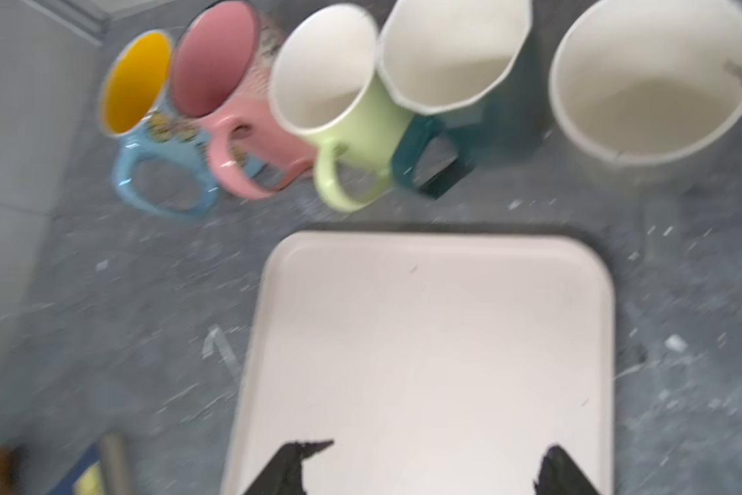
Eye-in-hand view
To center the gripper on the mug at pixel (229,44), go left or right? left
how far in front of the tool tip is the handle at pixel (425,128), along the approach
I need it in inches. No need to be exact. 7
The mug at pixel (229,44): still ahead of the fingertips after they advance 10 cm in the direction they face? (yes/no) Yes.
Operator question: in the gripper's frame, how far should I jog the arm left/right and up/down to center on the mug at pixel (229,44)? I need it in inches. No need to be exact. 6 to the left / 2 up
